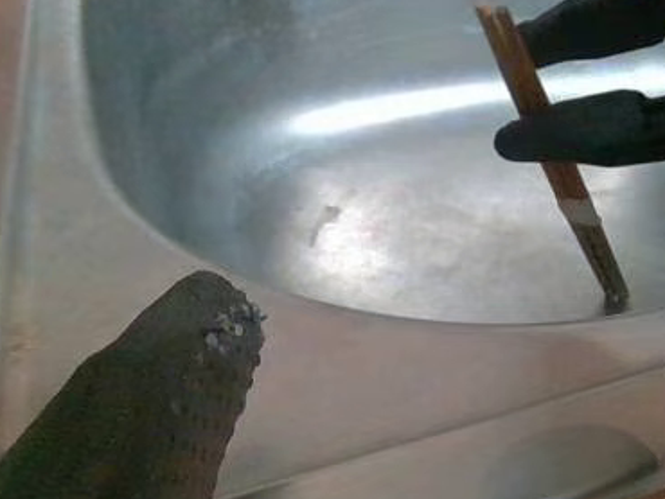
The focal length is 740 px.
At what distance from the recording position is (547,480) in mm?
104

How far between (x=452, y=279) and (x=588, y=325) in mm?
277

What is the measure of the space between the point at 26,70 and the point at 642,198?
0.360 m

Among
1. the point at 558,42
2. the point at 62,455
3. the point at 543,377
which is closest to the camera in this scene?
the point at 62,455

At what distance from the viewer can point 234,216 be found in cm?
42.4

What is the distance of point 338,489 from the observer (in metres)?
0.107

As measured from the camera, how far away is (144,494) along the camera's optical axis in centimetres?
7.1

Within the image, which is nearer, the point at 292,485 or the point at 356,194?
the point at 292,485

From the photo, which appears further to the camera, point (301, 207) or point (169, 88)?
point (301, 207)

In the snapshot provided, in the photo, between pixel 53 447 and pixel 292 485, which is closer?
pixel 53 447

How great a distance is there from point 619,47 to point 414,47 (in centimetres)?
23.6

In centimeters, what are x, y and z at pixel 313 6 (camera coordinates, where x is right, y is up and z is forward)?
(-1.1, 14.6, 44.1)

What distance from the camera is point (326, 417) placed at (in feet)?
0.385

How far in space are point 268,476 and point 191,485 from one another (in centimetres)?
3.2

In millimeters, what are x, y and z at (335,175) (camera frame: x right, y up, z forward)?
(2, 47, 465)

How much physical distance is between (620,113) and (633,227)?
0.224 meters

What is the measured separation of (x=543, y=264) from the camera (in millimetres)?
405

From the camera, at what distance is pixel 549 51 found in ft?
0.882

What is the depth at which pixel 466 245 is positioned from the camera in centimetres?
42.1

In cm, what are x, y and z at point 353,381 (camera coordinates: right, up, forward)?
(0.3, -2.2, 12.3)

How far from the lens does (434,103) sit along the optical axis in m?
0.491

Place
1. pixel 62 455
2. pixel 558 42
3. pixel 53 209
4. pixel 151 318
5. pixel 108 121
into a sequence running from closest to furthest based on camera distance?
pixel 62 455
pixel 151 318
pixel 53 209
pixel 108 121
pixel 558 42
